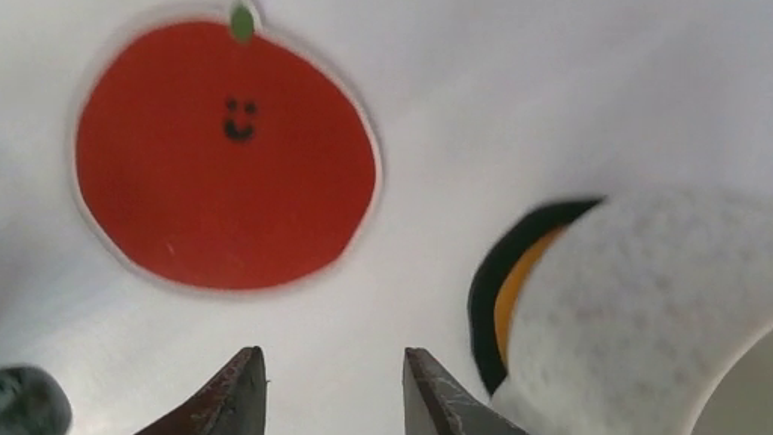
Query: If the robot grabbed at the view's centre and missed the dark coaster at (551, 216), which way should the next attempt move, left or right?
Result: Right.
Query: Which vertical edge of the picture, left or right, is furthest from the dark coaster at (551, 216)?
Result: Left.
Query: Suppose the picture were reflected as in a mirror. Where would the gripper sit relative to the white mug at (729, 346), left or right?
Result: Right.
